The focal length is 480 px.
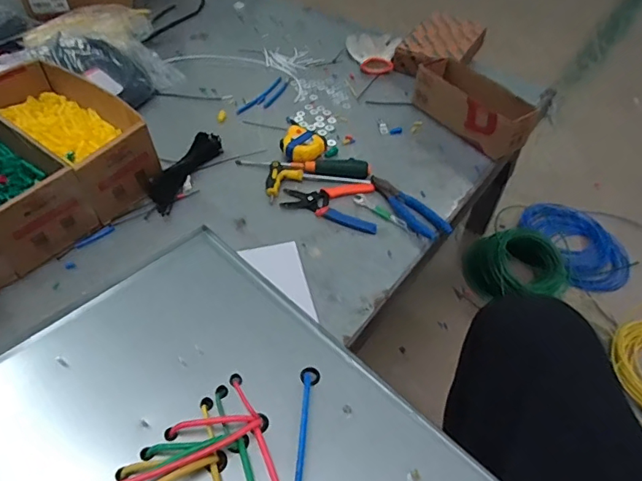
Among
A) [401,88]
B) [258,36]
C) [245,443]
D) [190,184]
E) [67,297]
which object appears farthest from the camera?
[258,36]

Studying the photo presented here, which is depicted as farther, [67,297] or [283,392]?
[67,297]

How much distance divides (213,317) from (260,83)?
2.125 feet

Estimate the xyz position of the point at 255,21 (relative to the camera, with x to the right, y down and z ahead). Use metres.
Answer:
(-0.167, -0.559, 1.237)

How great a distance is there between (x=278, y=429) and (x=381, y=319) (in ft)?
2.20

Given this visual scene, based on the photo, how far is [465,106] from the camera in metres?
0.88

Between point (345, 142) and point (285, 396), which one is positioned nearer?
point (285, 396)

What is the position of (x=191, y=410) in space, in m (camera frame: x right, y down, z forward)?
(-0.124, 0.162, 0.463)

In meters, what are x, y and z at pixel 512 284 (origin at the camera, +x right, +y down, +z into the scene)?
(0.455, 0.106, 1.148)

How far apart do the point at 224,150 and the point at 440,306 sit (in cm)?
66.2

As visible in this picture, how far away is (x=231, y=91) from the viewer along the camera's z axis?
1.00 metres

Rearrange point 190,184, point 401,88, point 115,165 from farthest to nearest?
point 401,88
point 190,184
point 115,165

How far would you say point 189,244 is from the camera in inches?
23.54

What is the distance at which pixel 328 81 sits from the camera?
1.05 meters

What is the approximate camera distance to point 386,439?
0.46 meters

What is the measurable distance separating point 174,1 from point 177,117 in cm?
52.9

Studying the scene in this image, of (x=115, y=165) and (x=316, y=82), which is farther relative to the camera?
(x=316, y=82)

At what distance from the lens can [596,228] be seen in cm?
138.7

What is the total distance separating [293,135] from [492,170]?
14.21 inches

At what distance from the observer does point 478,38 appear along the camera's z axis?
109.3 centimetres

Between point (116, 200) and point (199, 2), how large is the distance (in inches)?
31.53

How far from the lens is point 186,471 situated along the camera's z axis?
426mm

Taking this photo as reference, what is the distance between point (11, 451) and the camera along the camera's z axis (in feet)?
1.42
